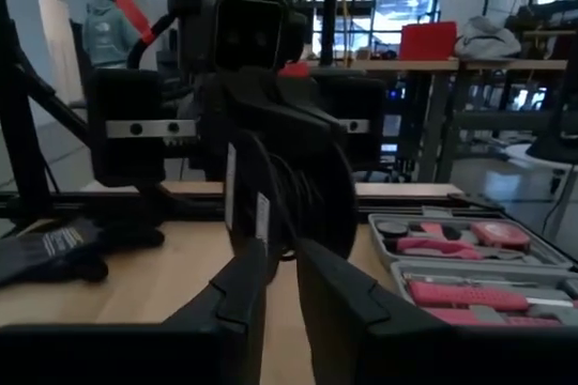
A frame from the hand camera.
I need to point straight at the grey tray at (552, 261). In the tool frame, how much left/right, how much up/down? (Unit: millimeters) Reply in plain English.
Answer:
The sideways and vertical offset from the gripper's axis to the grey tray at (552, 261) is 337 mm right and 155 mm down.
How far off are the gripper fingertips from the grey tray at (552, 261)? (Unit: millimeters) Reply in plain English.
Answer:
Measured from the fingertips, the grey tray at (552, 261) is 445 mm away.
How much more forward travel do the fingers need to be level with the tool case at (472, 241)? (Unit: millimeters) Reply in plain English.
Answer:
To be level with the tool case at (472, 241), the gripper must still advance 300 mm.
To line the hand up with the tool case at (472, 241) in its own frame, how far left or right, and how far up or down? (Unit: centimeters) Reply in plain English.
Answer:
Aligning the claw with the tool case at (472, 241) in the tool frame takes 27.8 cm right and 15.8 cm down.
